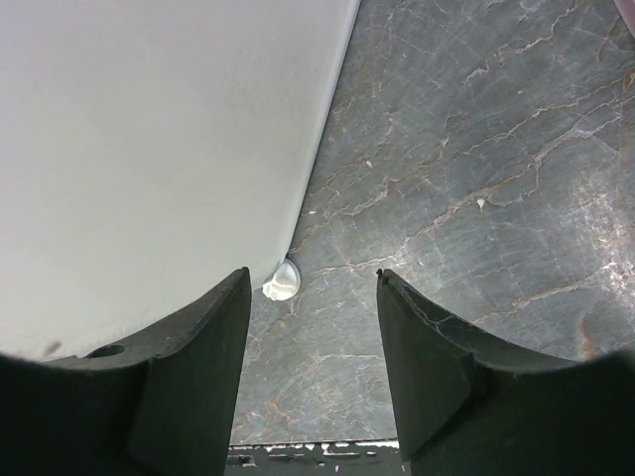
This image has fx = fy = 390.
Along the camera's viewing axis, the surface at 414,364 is 3.9 inches out.
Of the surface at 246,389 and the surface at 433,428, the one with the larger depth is the surface at 246,389.
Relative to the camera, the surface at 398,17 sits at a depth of 9.8 inches.
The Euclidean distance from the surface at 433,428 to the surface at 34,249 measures 5.8 inches.
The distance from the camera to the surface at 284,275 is 12.3 inches.
